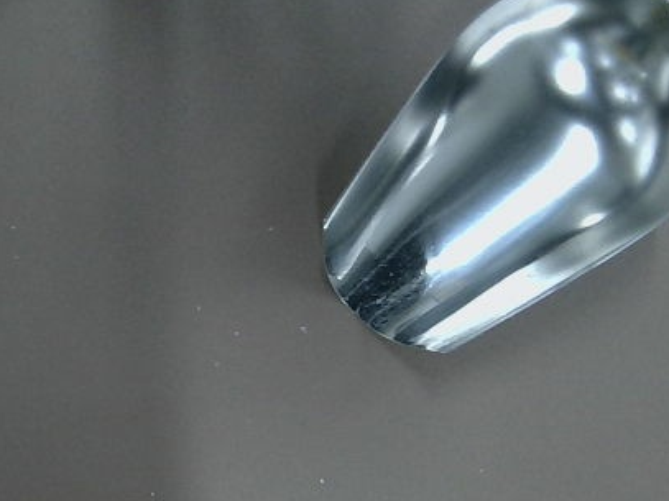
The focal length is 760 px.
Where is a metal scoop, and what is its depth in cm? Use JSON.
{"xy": [561, 128], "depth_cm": 27.5}
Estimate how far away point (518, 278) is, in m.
0.283
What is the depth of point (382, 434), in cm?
30.8
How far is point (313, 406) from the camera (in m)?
0.309
